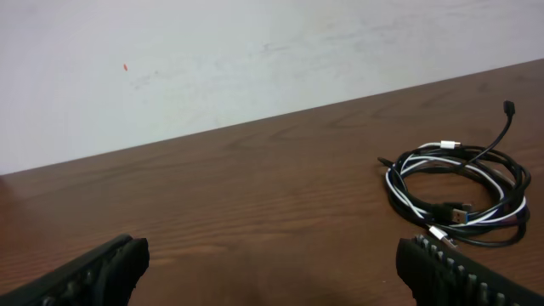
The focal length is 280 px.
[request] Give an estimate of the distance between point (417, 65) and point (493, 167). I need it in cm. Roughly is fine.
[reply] 34
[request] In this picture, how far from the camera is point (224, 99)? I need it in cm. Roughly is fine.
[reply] 59
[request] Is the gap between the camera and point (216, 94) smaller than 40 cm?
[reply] no
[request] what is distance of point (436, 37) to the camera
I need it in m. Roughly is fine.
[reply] 0.60
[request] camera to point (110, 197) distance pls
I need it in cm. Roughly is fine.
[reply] 45
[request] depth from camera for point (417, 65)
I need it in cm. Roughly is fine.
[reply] 62
